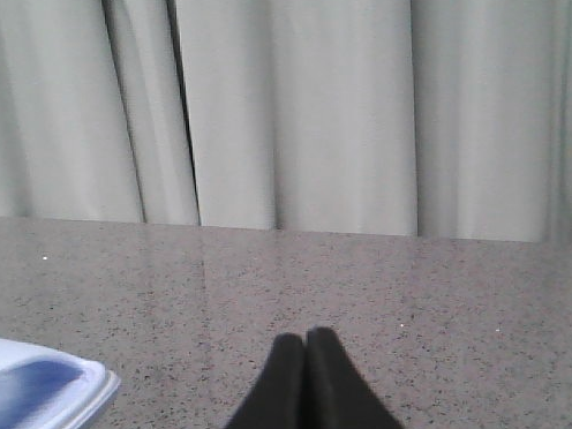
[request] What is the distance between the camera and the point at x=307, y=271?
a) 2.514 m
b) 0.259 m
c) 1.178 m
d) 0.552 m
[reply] d)
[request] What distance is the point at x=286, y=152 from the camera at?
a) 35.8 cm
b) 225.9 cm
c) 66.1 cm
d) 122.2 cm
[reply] c)
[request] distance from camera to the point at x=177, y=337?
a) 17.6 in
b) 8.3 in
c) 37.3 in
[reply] a)
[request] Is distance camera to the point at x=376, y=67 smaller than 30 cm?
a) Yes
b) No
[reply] b)
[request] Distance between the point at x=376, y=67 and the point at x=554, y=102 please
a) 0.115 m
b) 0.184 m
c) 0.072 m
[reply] b)
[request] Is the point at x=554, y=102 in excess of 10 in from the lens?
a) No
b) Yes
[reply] b)
